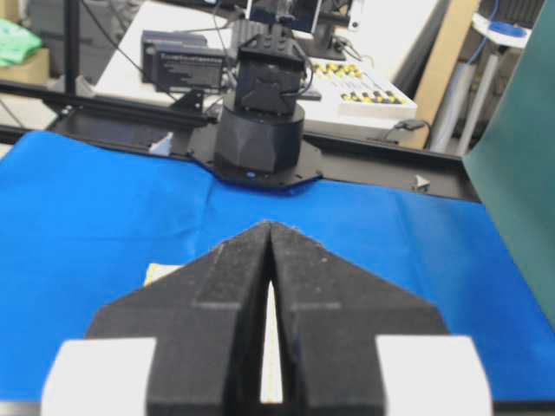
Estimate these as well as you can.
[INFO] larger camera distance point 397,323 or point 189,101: point 189,101
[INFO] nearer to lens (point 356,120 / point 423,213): point 423,213
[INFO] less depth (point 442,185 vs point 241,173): point 241,173
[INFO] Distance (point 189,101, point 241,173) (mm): 274
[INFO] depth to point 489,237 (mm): 791
